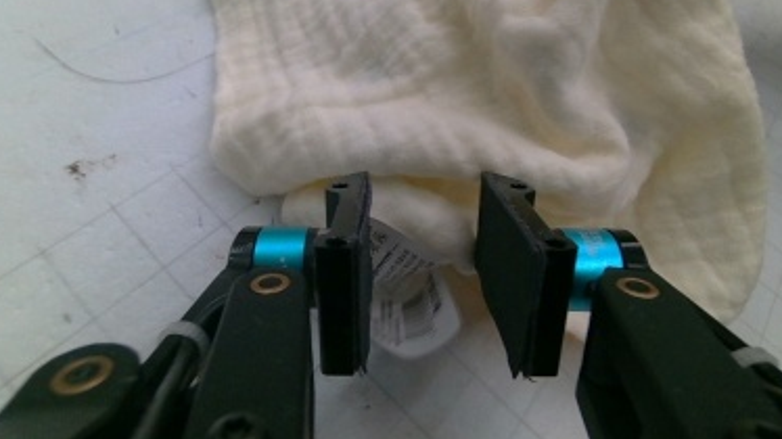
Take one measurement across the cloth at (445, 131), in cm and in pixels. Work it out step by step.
True size ≈ 13.7 cm
Edges: (212, 131), (762, 131)
Size in pixels = 762 - 212 = 550 px
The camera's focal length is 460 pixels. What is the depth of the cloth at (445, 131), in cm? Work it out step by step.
Distance from the camera = focal length · true size / size in pixels = 460 · 13.7 / 550 = 11.5 cm
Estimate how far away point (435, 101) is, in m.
0.11
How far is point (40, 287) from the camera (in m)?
0.11
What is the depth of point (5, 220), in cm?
12.1
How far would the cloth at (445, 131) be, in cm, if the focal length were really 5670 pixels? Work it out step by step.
Distance from the camera = focal length · true size / size in pixels = 5670 · 13.7 / 550 = 141.2 cm
